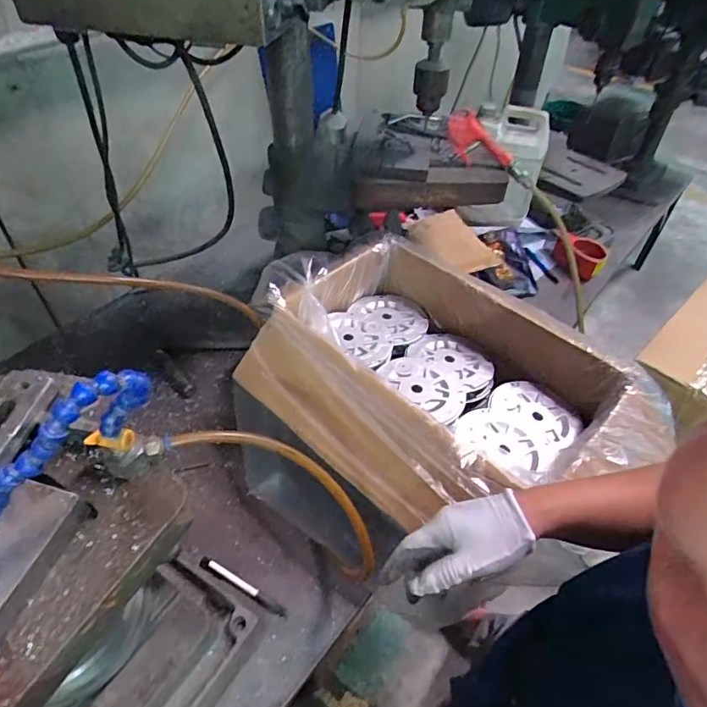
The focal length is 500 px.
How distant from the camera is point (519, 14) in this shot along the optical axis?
4.167 feet

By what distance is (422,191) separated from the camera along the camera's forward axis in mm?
811

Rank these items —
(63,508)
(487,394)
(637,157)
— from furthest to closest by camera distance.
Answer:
1. (637,157)
2. (487,394)
3. (63,508)

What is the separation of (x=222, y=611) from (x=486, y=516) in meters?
0.38

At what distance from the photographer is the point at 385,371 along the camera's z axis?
29.24 inches

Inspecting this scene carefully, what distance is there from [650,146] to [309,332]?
164.8 centimetres

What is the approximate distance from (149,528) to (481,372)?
1.711 ft

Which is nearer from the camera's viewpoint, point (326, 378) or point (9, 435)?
point (9, 435)

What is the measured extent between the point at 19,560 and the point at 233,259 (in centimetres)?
107.0

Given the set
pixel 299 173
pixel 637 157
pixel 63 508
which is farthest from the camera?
pixel 637 157

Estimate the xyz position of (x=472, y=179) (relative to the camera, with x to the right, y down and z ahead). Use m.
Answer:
(0.191, -0.280, 0.805)

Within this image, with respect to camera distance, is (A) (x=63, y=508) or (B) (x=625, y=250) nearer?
(A) (x=63, y=508)

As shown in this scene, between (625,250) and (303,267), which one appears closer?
(303,267)

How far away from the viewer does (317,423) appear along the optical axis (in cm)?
66.0

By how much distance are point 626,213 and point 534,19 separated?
725 millimetres

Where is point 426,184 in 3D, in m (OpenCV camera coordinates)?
(0.116, -0.270, 0.800)

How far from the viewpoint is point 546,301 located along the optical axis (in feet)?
3.59

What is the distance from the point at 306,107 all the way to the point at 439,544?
0.75 meters

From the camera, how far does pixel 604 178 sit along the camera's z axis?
1.40 meters

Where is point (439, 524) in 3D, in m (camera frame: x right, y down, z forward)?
(0.079, 0.157, 0.456)

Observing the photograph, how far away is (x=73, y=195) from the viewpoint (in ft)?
3.46

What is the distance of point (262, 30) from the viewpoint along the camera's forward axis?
0.57m

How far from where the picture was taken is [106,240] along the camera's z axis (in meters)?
1.16
